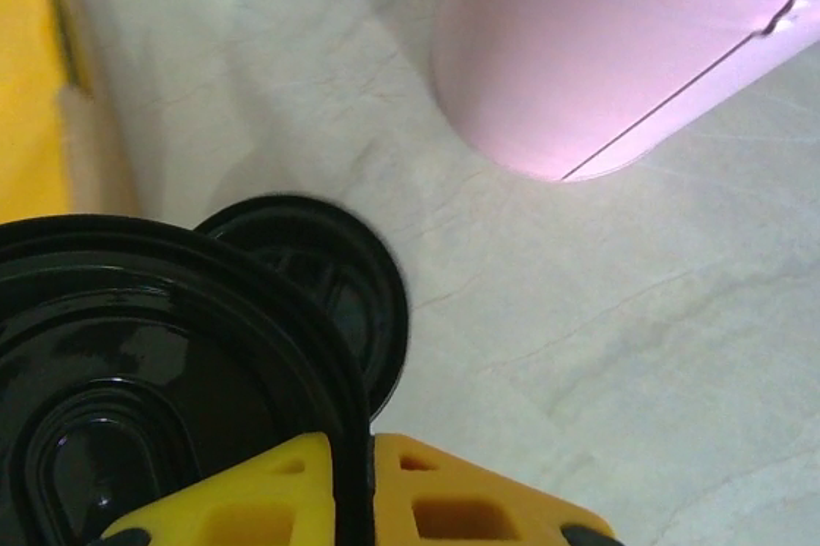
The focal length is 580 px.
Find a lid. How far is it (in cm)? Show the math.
Pixel: (314, 242)
Endpoints: (255, 199), (403, 357)
Apparent size = √((403 − 255)² + (357 − 199)²) = 216 px
Real size ≈ 7.5 cm
Distance = focal length × real size / apparent size = 580 × 7.5 / 216 = 20.1 cm
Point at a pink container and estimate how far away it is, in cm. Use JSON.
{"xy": [601, 21], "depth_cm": 10.9}
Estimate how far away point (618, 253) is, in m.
0.23
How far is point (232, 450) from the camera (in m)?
0.10
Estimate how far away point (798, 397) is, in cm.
21.3
